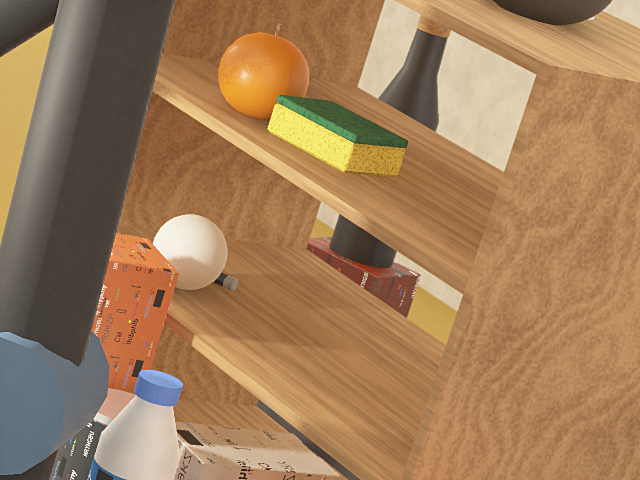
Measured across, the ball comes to 5 cm.
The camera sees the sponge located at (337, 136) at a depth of 179 cm.
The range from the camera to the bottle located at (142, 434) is 167 cm.
